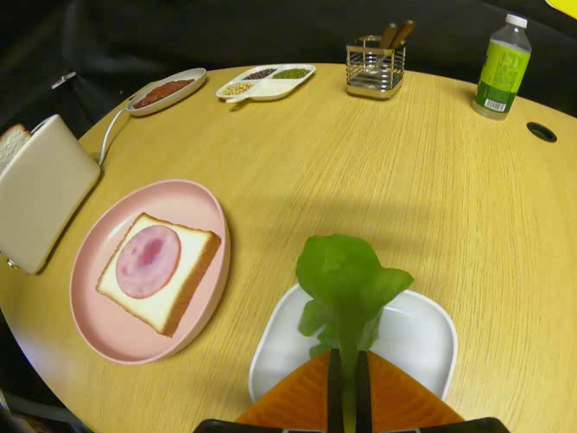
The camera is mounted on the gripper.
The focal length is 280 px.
What is the depth separation between the white tray at (427, 339) and the green-labelled bottle at (504, 69), the farther of the two?
[a] 0.7 inches
[b] 6.3 inches
[c] 3.1 inches
[d] 1.5 inches
c
Calculate the distance from the oval dish at (165, 91) to pixel (248, 81).
[a] 9.2 inches
[b] 4.8 inches
[c] 17.4 inches
[d] 2.5 inches
a
How far back from the lens is the oval dish at (165, 91)?
[a] 14.8 inches
[b] 49.3 inches
[c] 22.1 inches
[d] 33.0 inches
c
Is it the case that pixel (206, 252) lies farther from the camera than pixel (366, 74)?
[a] No
[b] Yes
a
Say the depth of pixel (248, 81).
[a] 19.0 inches
[b] 10.8 inches
a
Which one is closer to the lens, pixel (542, 273) or pixel (539, 164), in this image?
[a] pixel (539, 164)
[b] pixel (542, 273)
b
If I drew a straight line from pixel (408, 85) to the green-labelled bottle at (504, 69), how long would it be?
[a] 3.2 inches
[b] 1.5 inches
[c] 15.6 inches
[d] 7.1 inches
d
Pixel (408, 85) and pixel (244, 269): which of them is farther from the lens?
[a] pixel (408, 85)
[b] pixel (244, 269)
a
